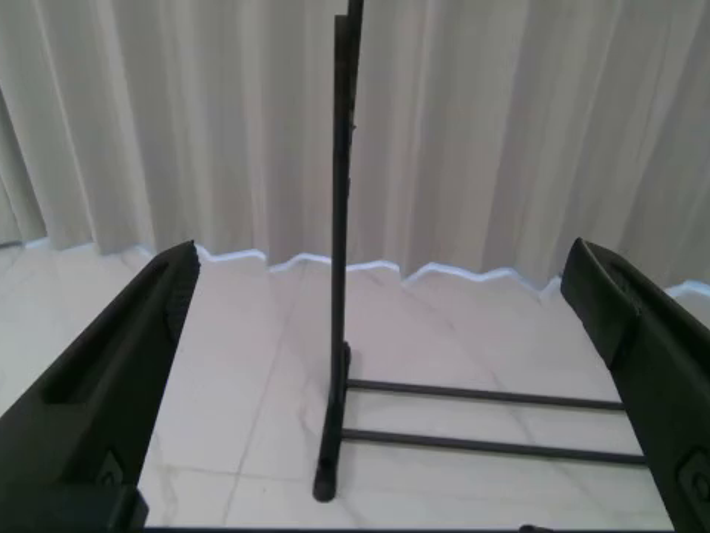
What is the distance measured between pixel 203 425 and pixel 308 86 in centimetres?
88.8

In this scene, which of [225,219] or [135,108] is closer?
[135,108]

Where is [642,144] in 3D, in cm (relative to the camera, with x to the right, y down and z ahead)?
(74.8, -31.8, 125.7)

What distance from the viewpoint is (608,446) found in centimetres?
96.5

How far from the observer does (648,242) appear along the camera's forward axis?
4.701 ft

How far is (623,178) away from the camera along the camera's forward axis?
1313mm

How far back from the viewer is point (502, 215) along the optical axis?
4.672 feet

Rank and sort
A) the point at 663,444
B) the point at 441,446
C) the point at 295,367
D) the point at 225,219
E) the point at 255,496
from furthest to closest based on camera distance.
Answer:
the point at 225,219, the point at 295,367, the point at 441,446, the point at 255,496, the point at 663,444

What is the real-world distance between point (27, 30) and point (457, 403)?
4.640 feet

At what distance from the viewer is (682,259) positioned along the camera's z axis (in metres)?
1.44

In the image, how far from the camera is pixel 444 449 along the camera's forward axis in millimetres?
934

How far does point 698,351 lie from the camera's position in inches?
6.06

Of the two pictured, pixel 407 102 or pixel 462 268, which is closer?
pixel 407 102

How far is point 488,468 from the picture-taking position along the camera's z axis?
2.967ft

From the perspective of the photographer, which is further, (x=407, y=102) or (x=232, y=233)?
(x=232, y=233)

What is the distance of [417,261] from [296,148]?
0.50m

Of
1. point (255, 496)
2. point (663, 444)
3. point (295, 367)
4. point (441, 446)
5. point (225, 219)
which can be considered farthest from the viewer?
point (225, 219)

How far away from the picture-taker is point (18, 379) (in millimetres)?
1013

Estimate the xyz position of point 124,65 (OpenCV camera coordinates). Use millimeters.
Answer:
(-599, -523, 1230)

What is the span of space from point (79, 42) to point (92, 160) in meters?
0.32

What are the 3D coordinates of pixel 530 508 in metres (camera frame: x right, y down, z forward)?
(0.307, 0.424, 0.838)

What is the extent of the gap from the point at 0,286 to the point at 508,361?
1.39m

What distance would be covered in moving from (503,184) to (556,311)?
0.39 metres
